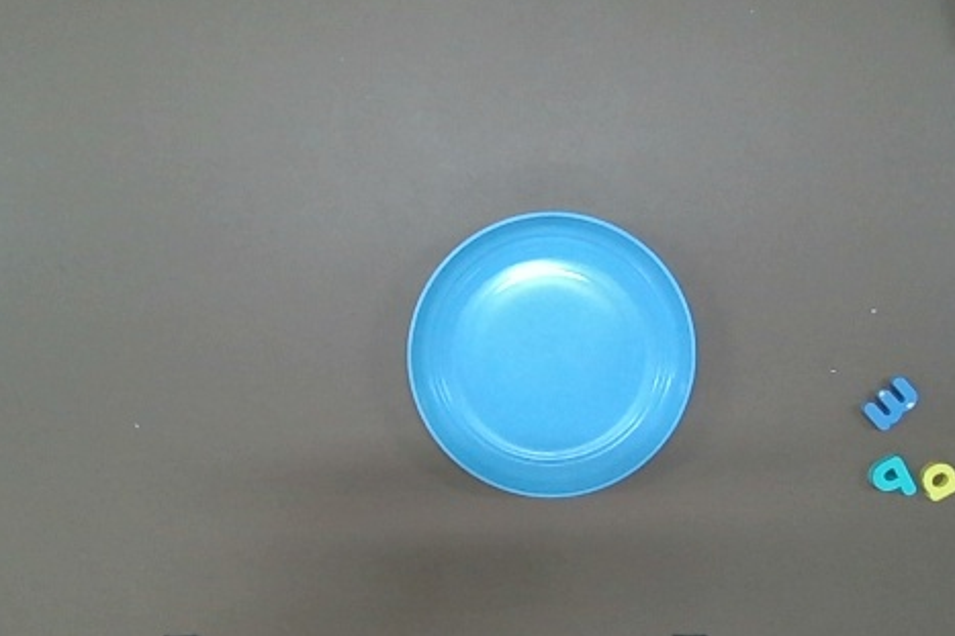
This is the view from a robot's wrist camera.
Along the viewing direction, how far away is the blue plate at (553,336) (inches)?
Estimated at 22.1 inches.
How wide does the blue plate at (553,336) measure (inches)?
Around 7.8 inches across.
